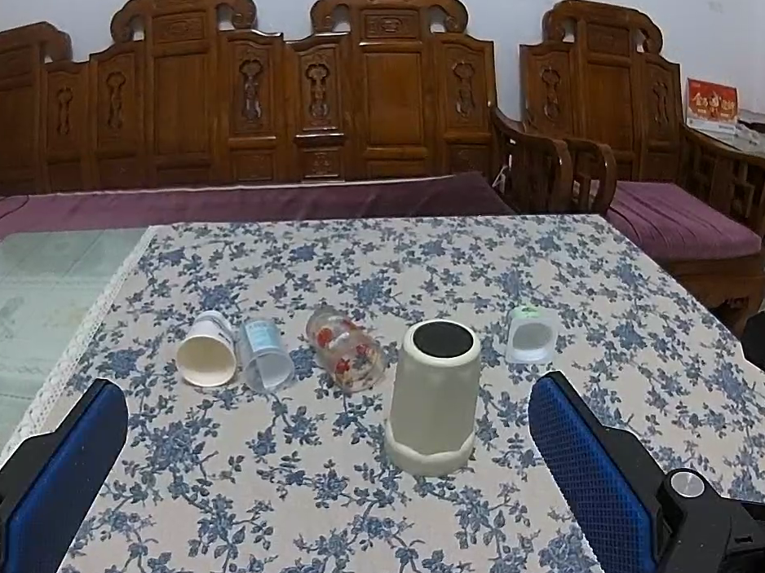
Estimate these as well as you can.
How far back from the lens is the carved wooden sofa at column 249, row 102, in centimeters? 161.5 cm
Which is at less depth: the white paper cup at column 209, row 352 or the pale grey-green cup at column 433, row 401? the pale grey-green cup
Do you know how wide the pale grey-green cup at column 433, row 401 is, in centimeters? 7.7 cm
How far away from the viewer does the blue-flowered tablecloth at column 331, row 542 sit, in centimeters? 37.0 cm
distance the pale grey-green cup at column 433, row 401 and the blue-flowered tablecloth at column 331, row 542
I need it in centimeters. 15.1 cm
